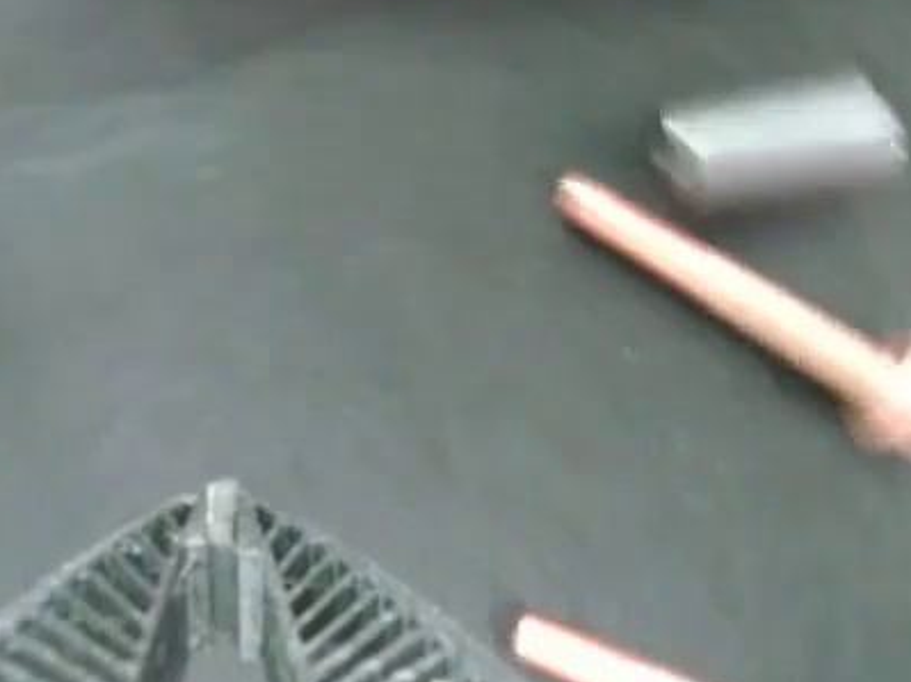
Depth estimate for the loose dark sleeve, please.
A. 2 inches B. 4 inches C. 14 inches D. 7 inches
D.

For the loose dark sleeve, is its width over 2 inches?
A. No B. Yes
A.

